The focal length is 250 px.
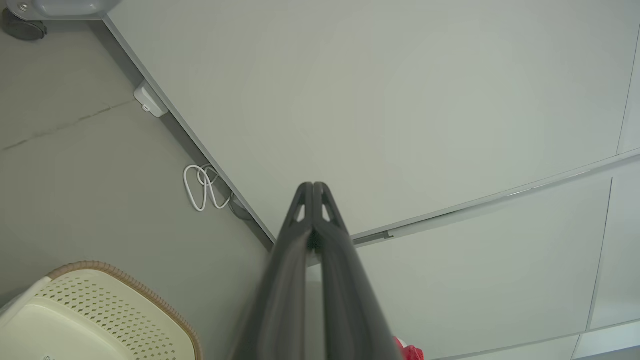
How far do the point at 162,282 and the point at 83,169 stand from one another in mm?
302

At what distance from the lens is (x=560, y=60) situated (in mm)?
581

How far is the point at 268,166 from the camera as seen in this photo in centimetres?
78.4

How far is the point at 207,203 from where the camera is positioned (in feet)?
2.60

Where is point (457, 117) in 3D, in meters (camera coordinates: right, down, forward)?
(0.381, -0.155, 0.672)

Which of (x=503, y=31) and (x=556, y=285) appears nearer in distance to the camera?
(x=503, y=31)

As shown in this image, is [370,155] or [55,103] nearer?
[55,103]

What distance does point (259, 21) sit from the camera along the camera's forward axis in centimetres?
57.1

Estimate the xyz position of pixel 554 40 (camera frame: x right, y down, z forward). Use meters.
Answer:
(0.567, -0.321, 0.558)

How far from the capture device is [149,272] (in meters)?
0.55

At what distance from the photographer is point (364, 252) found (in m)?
0.98

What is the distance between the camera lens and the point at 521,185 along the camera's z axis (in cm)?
77.5

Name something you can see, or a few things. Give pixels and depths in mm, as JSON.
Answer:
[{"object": "basket", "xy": [99, 320], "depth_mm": 395}]

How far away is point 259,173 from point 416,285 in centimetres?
84.3

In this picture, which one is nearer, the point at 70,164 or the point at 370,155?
the point at 70,164

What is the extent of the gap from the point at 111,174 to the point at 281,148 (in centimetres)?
41.8

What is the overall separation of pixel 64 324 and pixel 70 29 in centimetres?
64.6

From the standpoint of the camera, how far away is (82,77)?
543 millimetres
